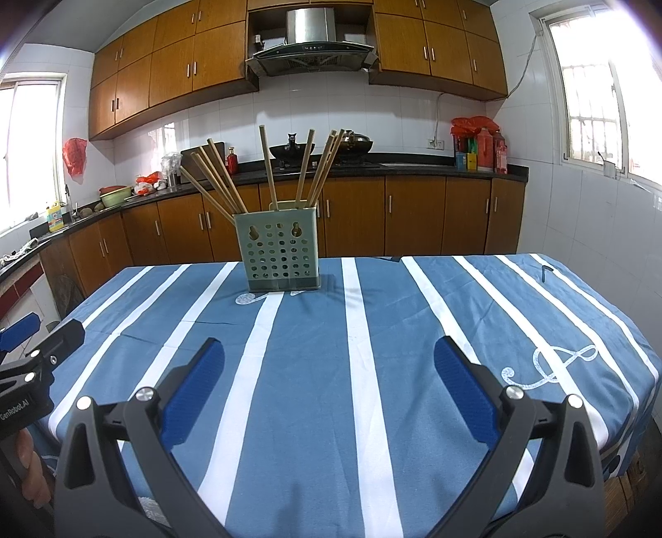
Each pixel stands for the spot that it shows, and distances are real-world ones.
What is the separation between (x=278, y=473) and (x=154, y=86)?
2276 mm

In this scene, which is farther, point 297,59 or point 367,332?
point 297,59

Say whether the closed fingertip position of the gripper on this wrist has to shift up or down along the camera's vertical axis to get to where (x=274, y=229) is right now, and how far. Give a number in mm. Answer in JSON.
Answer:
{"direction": "up", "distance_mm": 100}

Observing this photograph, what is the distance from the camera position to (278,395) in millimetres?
238

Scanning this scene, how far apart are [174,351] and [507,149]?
2.409 m

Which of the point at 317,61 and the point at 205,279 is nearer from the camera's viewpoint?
the point at 205,279

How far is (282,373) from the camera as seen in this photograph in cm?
26.7

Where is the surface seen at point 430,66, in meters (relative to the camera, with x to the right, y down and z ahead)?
(0.716, -1.449, 1.267)

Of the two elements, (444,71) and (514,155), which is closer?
(444,71)

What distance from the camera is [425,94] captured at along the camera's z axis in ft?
5.460

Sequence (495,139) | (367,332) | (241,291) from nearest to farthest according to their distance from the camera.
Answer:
(367,332), (241,291), (495,139)

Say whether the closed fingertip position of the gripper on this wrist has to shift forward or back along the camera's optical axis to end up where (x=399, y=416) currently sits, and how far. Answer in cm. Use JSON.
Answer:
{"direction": "forward", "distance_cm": 7.6}

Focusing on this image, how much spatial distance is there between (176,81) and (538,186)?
2755mm

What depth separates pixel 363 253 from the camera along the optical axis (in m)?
1.639

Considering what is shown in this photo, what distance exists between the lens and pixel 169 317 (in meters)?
0.362

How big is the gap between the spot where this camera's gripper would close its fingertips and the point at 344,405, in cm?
13.6

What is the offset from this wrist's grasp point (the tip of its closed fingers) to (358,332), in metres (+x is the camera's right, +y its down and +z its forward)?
(0.037, 0.047, 0.199)

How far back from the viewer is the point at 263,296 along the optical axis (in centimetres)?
42.4

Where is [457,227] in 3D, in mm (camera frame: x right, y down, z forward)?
(877, -293, 1578)

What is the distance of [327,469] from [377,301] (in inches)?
10.71

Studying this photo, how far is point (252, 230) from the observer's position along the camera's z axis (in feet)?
1.278

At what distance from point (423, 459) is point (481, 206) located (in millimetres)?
1781

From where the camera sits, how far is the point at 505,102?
4.558ft

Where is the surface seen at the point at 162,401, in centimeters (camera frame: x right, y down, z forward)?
(-5.4, 4.2, 6.0)

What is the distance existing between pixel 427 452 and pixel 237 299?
36.6cm

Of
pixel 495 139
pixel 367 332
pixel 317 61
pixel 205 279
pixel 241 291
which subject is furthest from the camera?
pixel 495 139

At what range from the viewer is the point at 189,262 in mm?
1596
